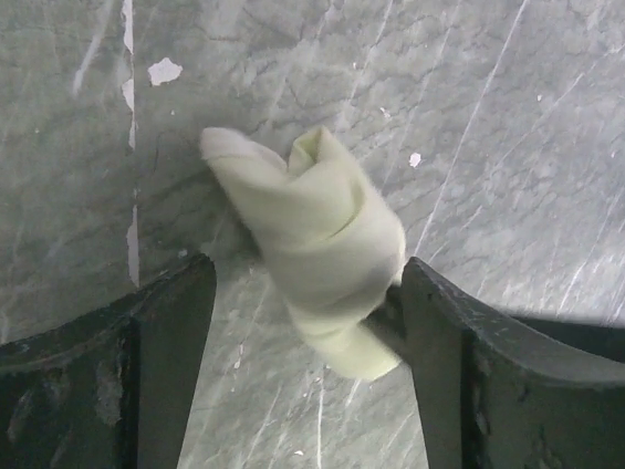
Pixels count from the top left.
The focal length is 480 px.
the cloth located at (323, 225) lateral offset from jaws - Right: 0.6 centimeters.
